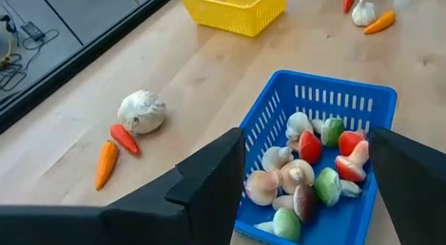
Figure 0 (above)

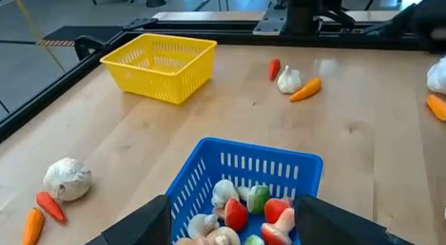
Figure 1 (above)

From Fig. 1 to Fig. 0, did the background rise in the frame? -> Yes.
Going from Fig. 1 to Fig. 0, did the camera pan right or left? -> Left.
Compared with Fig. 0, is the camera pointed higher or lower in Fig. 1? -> Higher.
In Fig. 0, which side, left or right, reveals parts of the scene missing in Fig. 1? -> Left.
